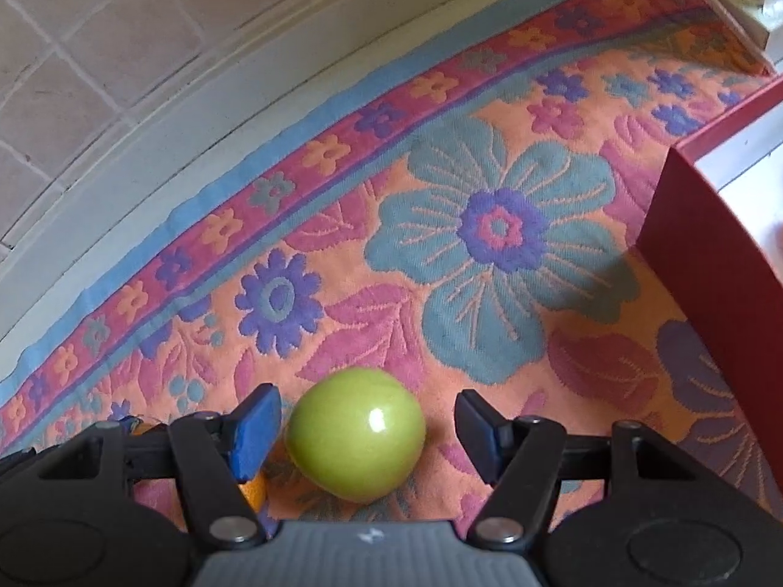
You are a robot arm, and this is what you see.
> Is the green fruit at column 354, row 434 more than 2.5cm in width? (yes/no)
yes
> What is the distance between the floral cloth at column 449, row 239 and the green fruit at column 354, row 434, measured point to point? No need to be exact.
11cm
